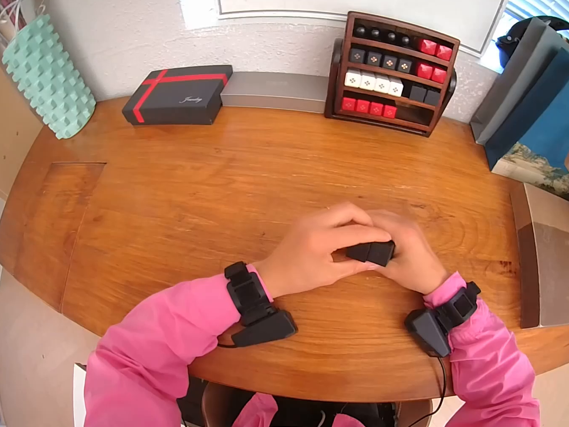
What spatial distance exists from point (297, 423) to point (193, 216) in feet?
1.267

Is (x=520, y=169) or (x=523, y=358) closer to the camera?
(x=523, y=358)

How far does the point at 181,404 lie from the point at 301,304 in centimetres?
44.6

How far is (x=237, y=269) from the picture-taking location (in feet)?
0.864

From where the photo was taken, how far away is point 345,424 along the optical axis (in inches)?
13.17

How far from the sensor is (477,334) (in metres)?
0.216

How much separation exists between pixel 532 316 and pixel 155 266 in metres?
0.558

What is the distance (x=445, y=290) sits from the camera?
24.7 cm

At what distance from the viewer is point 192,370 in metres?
0.267

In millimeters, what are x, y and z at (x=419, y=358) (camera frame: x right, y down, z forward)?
(164, 182, 257)

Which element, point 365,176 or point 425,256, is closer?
point 425,256

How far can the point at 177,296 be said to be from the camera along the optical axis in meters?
0.251

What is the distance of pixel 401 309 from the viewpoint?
0.290 metres

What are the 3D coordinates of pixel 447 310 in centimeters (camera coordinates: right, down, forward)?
(18.8, 11.4, 24.5)

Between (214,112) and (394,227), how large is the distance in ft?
1.137

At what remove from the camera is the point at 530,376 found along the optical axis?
0.170 meters

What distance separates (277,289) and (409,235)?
0.506 ft

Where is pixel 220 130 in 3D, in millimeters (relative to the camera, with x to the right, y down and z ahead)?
(-112, -142, 423)

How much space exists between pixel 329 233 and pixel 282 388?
19.4 cm

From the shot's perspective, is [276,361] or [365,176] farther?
[365,176]

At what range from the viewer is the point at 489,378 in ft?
0.621
